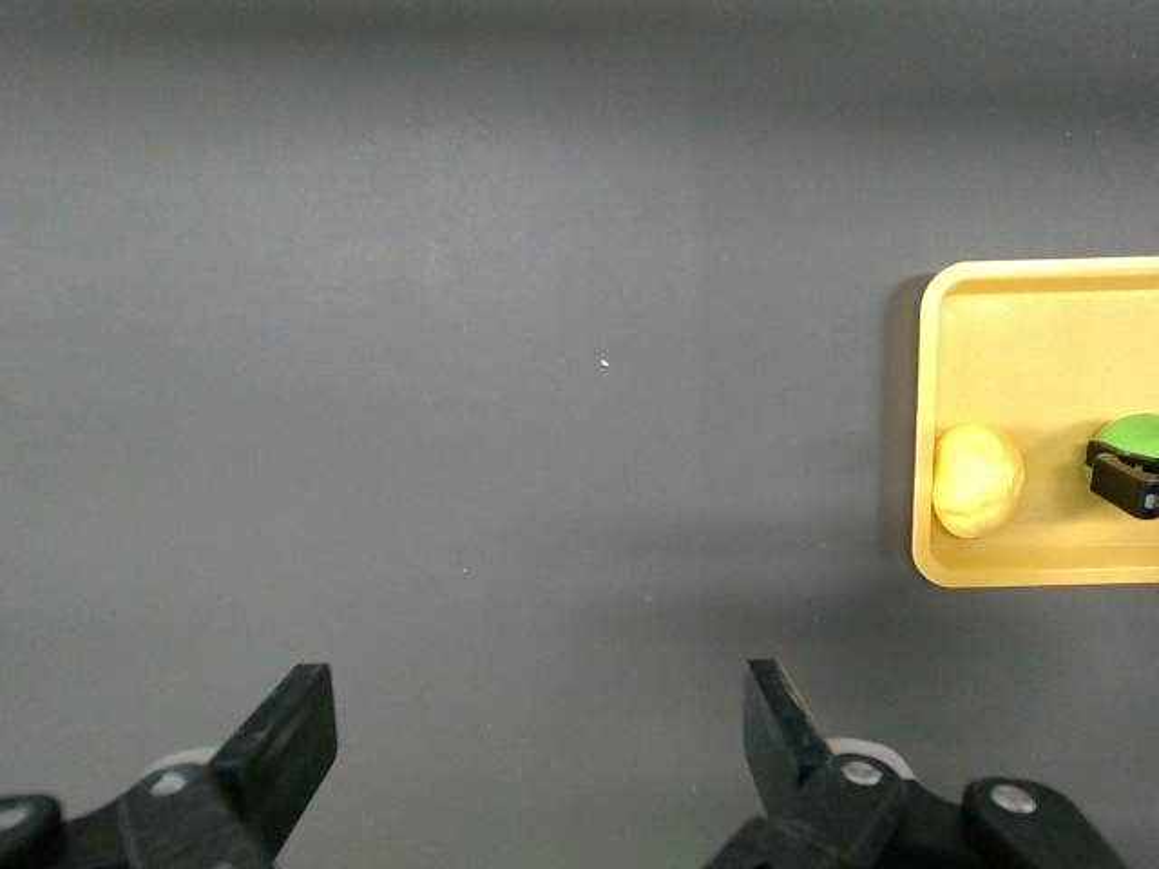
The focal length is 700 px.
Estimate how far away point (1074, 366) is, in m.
0.578
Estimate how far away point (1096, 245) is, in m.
0.567
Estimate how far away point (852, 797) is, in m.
0.099
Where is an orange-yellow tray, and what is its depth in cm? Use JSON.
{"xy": [1040, 348], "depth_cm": 57.7}
